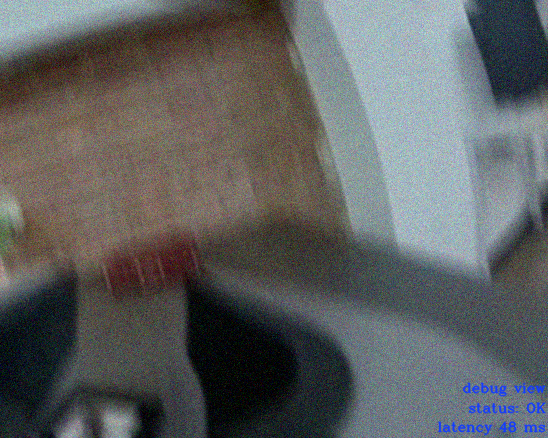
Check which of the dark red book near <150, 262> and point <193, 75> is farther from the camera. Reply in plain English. In terms of distance to the camera, between the dark red book near <150, 262> and point <193, 75> the larger belongs to point <193, 75>.
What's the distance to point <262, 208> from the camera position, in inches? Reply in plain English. Point <262, 208> has a depth from the camera of 36.1 in.
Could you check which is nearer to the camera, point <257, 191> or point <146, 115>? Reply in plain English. Looking at point <257, 191> and point <146, 115>, what sits nearer the lens is point <146, 115>.
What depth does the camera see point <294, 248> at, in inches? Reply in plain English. Measured from the camera, point <294, 248> is 26.4 in away.
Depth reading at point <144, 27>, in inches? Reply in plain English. Point <144, 27> lies at roughly 25.8 in from the camera.
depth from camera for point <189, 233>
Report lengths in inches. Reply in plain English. Looking through the camera, point <189, 233> is about 32.6 in away.
